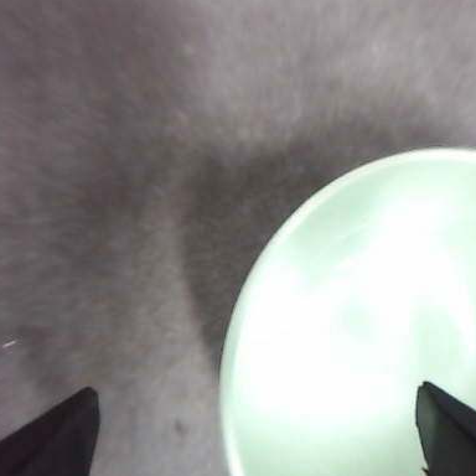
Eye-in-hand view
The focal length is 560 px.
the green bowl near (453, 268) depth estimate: 201 millimeters
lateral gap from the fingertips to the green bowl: right 68 millimeters
